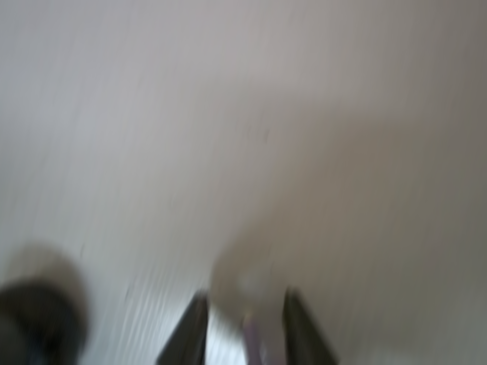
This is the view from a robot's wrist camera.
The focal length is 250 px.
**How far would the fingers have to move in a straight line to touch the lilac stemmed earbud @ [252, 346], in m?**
around 0.019 m

